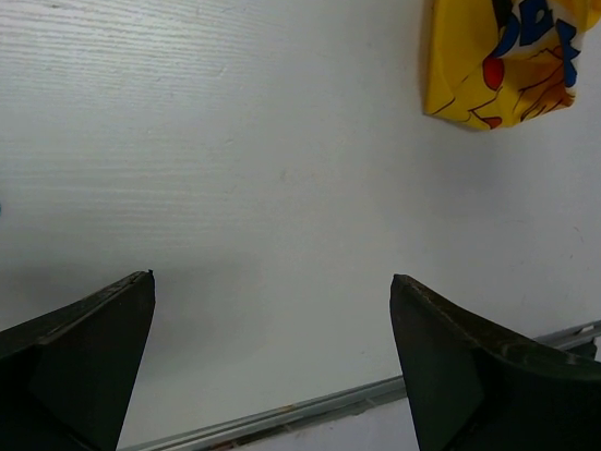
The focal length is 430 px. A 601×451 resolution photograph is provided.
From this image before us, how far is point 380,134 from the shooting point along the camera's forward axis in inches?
14.00

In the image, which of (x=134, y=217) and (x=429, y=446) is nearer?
(x=429, y=446)

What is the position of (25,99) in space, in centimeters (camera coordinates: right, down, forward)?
(-15.2, -7.0, 23.1)

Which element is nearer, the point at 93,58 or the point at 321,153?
the point at 93,58

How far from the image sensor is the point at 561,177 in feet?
1.63

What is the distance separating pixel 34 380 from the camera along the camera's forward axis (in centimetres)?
7.9

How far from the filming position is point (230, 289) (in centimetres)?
32.0

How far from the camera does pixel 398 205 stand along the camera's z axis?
0.38 meters

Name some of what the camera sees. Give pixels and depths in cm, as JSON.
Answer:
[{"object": "metal rail", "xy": [381, 390], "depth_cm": 42.9}]

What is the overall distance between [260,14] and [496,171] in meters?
0.29

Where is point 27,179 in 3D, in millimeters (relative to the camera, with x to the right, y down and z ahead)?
(-157, -27, 240)

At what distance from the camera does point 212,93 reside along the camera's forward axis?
0.921 ft

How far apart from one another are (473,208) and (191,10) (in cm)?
31.8

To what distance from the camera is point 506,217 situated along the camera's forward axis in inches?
18.25

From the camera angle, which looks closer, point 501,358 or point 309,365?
point 501,358

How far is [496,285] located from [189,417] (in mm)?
354

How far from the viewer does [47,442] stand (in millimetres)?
83

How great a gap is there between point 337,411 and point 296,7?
0.35 metres
